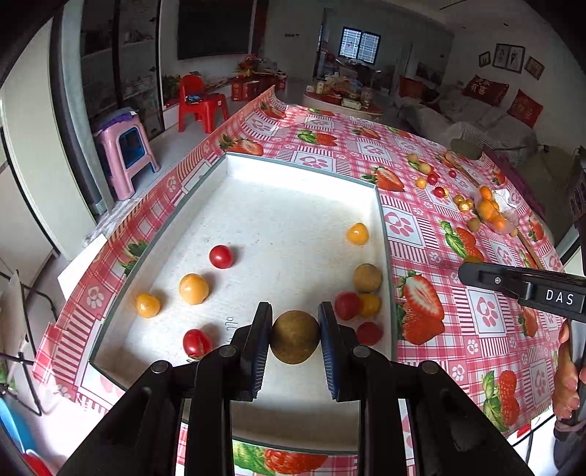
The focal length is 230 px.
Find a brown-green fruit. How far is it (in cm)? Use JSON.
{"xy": [294, 342], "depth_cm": 9.8}
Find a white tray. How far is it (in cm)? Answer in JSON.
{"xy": [293, 171], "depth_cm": 28.2}
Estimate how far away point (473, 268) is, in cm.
13.6
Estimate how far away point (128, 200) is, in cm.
102.5
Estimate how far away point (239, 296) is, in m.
0.183
